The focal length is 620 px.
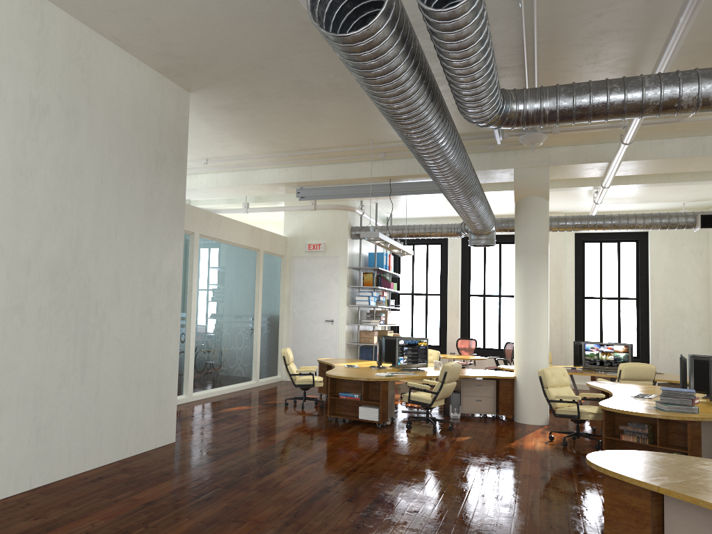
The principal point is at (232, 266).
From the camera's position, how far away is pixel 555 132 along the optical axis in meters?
8.81

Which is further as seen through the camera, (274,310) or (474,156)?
(274,310)

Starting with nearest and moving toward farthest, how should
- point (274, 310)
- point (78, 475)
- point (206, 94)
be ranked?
point (78, 475)
point (206, 94)
point (274, 310)

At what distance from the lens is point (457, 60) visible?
13.5ft

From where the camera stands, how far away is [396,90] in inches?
181

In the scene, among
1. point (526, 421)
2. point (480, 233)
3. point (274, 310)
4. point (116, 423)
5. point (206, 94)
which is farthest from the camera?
point (274, 310)

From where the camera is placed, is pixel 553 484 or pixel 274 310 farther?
pixel 274 310

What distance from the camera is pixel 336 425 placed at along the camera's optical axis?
9.17 meters

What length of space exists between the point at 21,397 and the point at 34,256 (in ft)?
4.09

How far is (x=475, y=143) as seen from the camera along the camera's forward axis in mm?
9792

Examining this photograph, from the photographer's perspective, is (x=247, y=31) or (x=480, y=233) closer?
(x=247, y=31)

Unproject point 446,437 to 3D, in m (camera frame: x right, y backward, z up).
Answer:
(2.98, -8.62, -2.38)

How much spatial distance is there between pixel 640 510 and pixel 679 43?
382 centimetres

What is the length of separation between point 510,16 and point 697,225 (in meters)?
8.14

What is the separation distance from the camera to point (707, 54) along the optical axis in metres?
6.29

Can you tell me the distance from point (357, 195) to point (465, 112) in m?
6.52

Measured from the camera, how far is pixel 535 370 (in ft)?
32.7

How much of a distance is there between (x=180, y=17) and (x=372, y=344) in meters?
10.1

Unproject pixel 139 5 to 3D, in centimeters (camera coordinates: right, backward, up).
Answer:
(-86, -570, 242)

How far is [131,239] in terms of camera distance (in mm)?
6847

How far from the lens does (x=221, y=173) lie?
12.5 metres

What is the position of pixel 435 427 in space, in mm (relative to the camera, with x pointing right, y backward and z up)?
(2912, -8853, -2311)

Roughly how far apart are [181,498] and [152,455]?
1.60 meters
